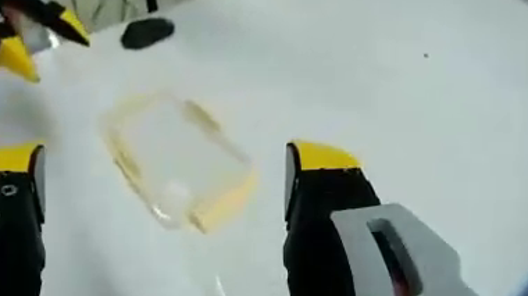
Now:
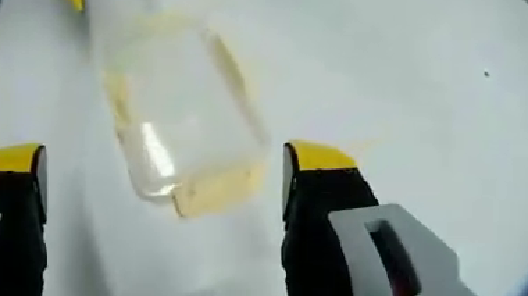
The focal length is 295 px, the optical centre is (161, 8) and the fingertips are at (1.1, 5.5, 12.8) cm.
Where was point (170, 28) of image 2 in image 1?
[146, 103]
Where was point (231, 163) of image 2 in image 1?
[224, 186]
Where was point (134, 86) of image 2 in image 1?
[132, 151]
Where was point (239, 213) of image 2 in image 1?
[239, 226]
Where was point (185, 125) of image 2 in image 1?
[181, 168]
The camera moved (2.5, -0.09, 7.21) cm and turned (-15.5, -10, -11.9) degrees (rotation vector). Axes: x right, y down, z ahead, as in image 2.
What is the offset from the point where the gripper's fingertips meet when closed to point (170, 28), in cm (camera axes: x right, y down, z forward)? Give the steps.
Match in image 1: (146, 103)
Lens distortion: small
With the camera's turn undone = (146, 103) rotated by (15.5, 10, 11.9) degrees = (187, 21)
Disparity in x = 187 - 170 = 17 px
Pixels from centre = 187 - 161 = 26 px
Depth = (focal length · move right - pixels from centre · move ahead) / disparity = (295 · 2.5 - 26 · 7.21) / 17 = (737.5 - 187.46) / 17 = 550.04 / 17 = 32.4 cm
Right of the camera = (x - centre x) · depth / focal length = (170 - 161) · 32.4 / 295 = 1.0 cm
Down from the camera = (y - centre y) · depth / focal length = (28 - 8) · 32.4 / 295 = 2.2 cm
Offset = (right, down, depth) - fingertips = (1.0, 2.2, 32.4) - (1.1, 5.5, 12.8) = (-0.1, -3.3, 19.6) cm
Between the fingers? no
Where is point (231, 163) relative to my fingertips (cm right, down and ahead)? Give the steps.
Match in image 1: (224, 186)
Lens distortion: too large to triangulate
Estimated depth ≈ 19.2 cm
Right of the camera ≈ 5.2 cm
Down from the camera ≈ 11.4 cm
Offset = (right, down, depth) - fingertips = (5.2, 11.4, 19.2) - (1.1, 5.5, 12.8) = (4.1, 5.9, 6.4) cm
Between the fingers? no
